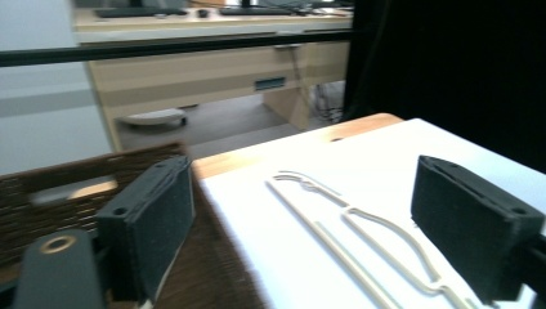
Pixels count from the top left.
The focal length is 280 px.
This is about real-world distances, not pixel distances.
[request] Between point (278, 119) and point (101, 63), what's the distance? Write numbers in words.
[reply] one hundred twenty-one centimetres
[request] Between point (68, 81) and point (505, 238), what's the distance? Write numbers in words.
[reply] one hundred forty-four centimetres
[request] Between point (426, 99) and point (246, 110), what's the distance? Write numbers in words.
[reply] one hundred thirty-one centimetres
[request] Point (278, 119) is how far from the camera? Write numbers in words.
[reply] two hundred twelve centimetres
[request] Is distance camera to point (426, 99) smaller than 300 centimetres? (yes/no)
[reply] yes
[request] Point (101, 63) vs point (211, 160), which is nearer the lens?
[reply] point (211, 160)
[request] What distance is point (505, 238) from the camera at? Write numbers in words.
[reply] six centimetres
[request] Compare point (68, 81) with point (246, 110): which one is closer to the camera?
[reply] point (68, 81)
